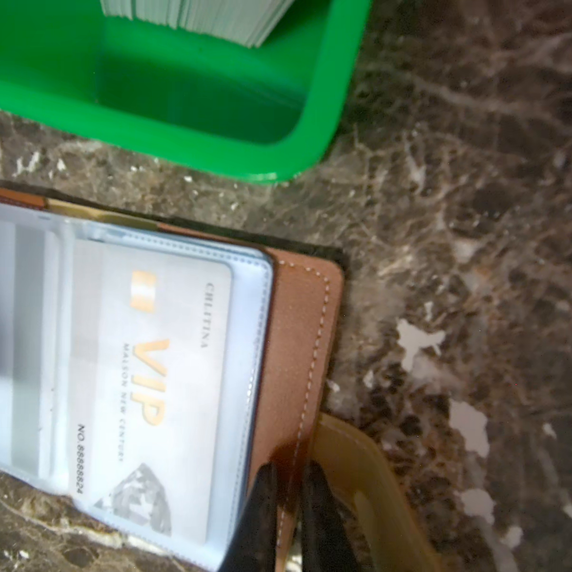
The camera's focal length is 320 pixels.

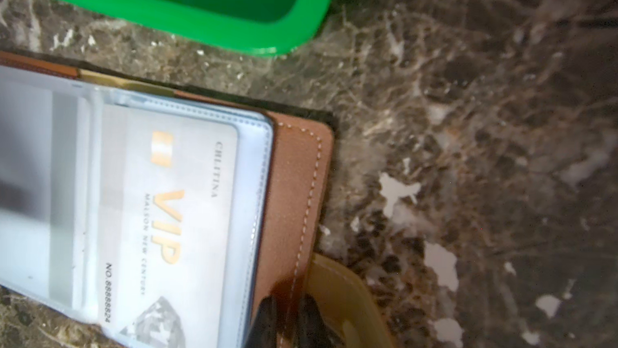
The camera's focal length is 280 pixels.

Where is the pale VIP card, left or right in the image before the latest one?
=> left
